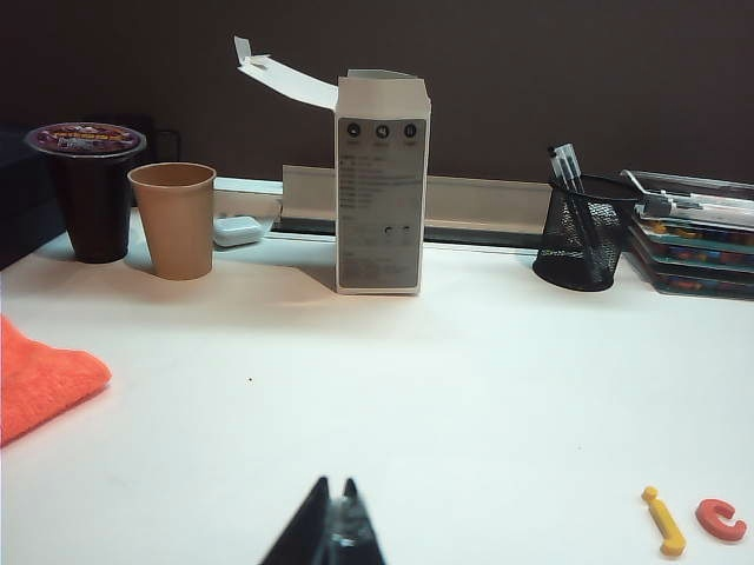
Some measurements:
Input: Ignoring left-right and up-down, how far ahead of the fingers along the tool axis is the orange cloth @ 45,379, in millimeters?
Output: Still 199 millimeters.
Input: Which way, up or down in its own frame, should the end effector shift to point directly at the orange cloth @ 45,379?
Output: The gripper should go down.
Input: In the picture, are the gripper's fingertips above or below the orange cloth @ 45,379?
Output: The gripper's fingertips appear below the orange cloth @ 45,379 in the picture.
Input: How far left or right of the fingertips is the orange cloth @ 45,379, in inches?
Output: About 8.1 inches to the left.
